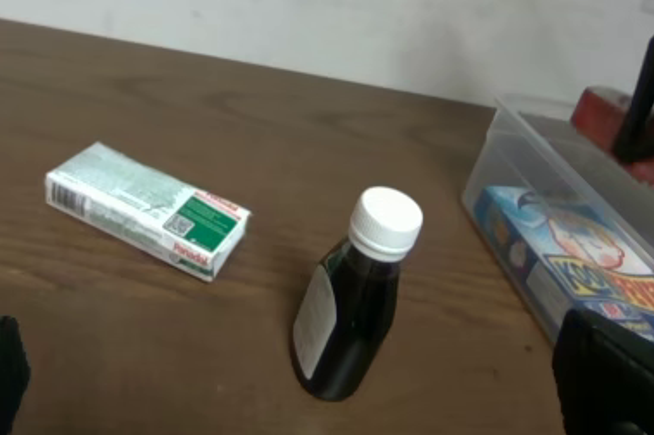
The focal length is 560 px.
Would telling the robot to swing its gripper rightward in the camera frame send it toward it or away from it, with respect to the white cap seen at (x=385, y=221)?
toward it
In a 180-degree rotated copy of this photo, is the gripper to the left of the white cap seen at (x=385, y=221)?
no
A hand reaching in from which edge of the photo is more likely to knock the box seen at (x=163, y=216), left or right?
left
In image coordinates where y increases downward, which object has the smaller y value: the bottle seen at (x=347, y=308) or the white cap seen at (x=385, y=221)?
the white cap
